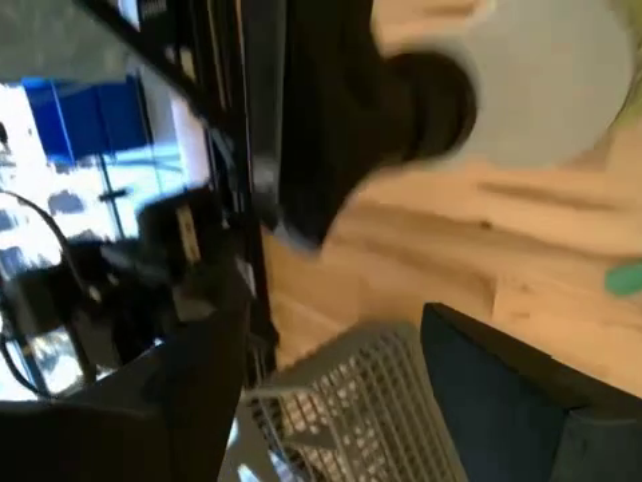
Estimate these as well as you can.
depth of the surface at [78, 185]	271.8 centimeters.
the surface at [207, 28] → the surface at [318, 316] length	36.3 centimeters.
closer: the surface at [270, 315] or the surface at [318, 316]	The surface at [318, 316].
